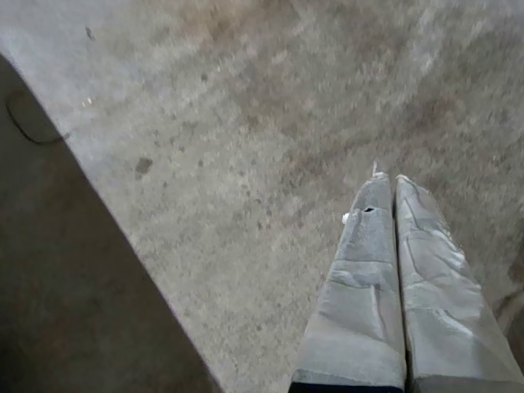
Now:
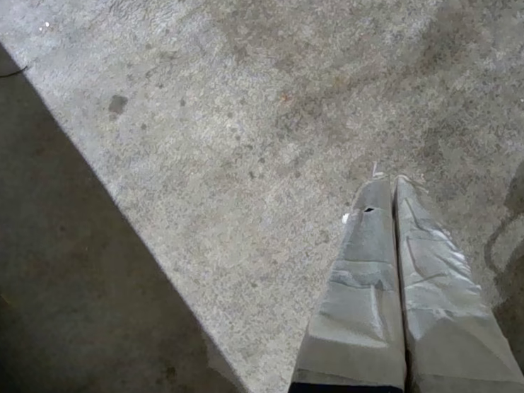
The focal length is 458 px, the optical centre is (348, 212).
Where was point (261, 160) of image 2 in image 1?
[268, 213]
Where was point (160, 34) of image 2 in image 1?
[185, 107]
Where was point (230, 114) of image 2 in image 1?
[241, 172]
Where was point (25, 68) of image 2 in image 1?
[65, 136]
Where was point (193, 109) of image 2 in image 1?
[209, 169]
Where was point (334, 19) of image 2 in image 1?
[332, 93]
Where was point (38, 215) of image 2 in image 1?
[63, 264]
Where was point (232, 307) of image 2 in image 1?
[238, 349]
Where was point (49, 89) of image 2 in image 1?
[85, 153]
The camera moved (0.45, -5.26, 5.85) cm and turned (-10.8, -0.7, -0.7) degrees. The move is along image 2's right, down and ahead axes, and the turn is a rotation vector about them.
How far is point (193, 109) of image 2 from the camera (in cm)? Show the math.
In image 1: (209, 169)
Lens distortion: small
Corrected for the turn = (209, 169) rotated by (10.8, 0.7, 0.7) degrees = (211, 78)
Disparity in y = 78 − 109 = -31 px
Pixels from centre = 78 − 212 = -134 px
Depth = (focal length × move down − pixels from centre × move ahead) / disparity = (458 × (-5.26) − (-134) × 5.85) / (-31) = (-2409.08 − (-783.9)) / (-31) = -1625.18 / (-31) = 52.4 cm
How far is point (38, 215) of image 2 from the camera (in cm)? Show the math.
In image 1: (63, 264)
Lens distortion: small
Corrected for the turn = (63, 264) rotated by (10.8, 0.7, 0.7) degrees = (71, 174)
Disparity in y = 174 − 215 = -41 px
Pixels from centre = 174 − 212 = -38 px
Depth = (focal length × move down − pixels from centre × move ahead) / disparity = (458 × (-5.26) − (-38) × 5.85) / (-41) = (-2409.08 − (-222.3)) / (-41) = -2186.78 / (-41) = 53.3 cm
